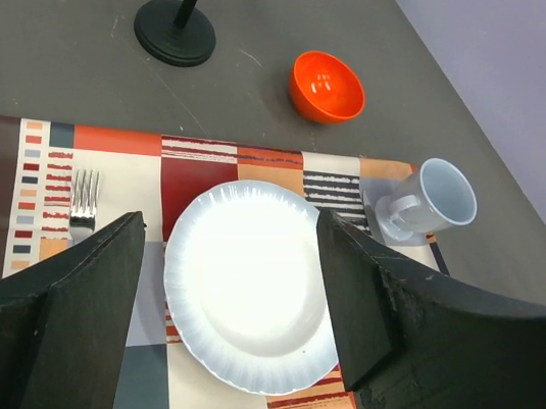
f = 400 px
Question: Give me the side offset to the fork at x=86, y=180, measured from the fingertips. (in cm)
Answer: Left by 14.6 centimetres.

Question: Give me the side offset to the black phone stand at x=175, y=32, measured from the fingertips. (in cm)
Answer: Left by 7.4 centimetres.

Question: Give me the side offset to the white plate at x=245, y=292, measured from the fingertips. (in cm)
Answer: Right by 1.7 centimetres.

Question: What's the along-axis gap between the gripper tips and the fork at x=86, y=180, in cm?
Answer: About 17.1 centimetres.

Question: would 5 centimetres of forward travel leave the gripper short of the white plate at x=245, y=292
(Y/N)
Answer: Y.

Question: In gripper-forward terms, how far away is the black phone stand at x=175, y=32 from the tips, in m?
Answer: About 0.402 metres.

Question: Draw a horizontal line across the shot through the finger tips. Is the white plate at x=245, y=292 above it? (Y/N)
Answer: N.

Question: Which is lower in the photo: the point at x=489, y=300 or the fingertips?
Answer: The point at x=489, y=300.

